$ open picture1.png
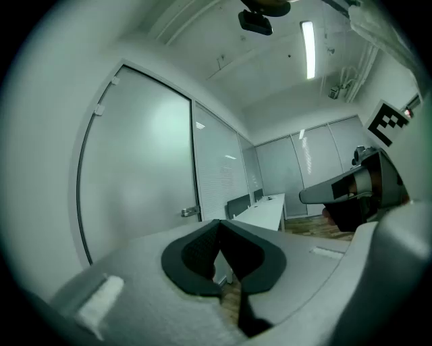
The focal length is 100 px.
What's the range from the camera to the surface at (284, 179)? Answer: about 7.8 feet
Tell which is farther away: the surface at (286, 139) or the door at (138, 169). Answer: the surface at (286, 139)
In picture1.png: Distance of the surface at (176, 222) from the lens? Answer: about 2.3 feet
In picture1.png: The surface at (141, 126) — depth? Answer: about 2.0 feet
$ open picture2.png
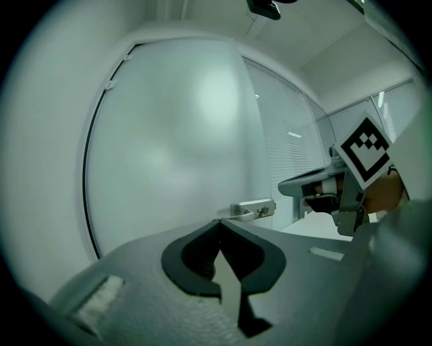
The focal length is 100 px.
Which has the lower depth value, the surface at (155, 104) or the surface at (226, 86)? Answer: the surface at (155, 104)
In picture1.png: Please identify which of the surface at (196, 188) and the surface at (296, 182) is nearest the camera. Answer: the surface at (196, 188)
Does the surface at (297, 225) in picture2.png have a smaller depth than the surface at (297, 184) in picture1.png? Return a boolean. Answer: true
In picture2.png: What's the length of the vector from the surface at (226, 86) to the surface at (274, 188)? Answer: about 2.4 feet
